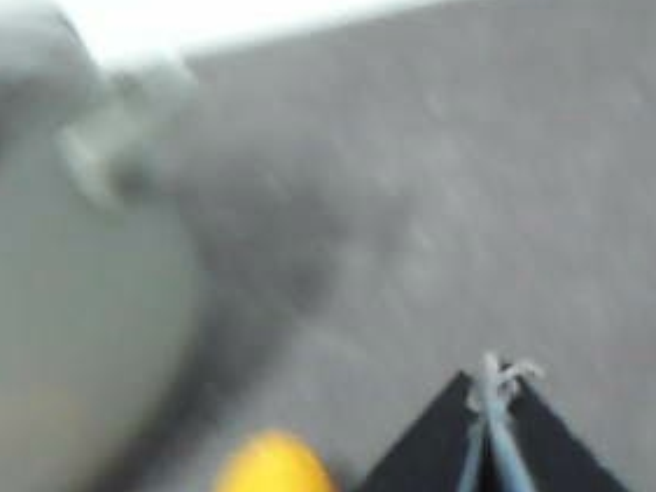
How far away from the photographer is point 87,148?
0.38m

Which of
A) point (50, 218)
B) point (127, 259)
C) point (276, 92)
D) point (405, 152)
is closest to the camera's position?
point (50, 218)

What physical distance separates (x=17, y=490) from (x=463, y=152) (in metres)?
0.28

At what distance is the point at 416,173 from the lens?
1.808 feet

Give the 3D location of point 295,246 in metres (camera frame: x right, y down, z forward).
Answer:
(-0.016, 0.000, 0.528)

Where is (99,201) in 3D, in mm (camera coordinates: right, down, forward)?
(-78, -16, 382)

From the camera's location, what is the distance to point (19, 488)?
1.206 feet

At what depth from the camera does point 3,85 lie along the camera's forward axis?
0.46m

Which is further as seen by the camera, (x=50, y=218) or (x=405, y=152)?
(x=405, y=152)

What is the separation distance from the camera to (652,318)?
0.39 metres

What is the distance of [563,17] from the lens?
67.4cm

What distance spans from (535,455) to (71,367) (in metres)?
0.29

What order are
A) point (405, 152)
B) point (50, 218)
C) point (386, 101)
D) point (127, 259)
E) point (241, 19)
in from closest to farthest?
1. point (50, 218)
2. point (127, 259)
3. point (405, 152)
4. point (386, 101)
5. point (241, 19)

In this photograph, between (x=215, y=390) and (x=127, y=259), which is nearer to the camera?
(x=127, y=259)

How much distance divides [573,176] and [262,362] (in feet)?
0.57

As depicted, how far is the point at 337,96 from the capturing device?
26.69 inches

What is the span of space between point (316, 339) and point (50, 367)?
4.70 inches

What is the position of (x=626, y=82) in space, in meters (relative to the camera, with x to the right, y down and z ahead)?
(0.165, -0.091, 0.565)

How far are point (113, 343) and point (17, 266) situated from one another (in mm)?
48

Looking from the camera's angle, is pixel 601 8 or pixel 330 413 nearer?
pixel 330 413

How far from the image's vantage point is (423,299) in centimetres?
45.1

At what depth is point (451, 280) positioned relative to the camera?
45.6 cm

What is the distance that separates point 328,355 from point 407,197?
0.408ft
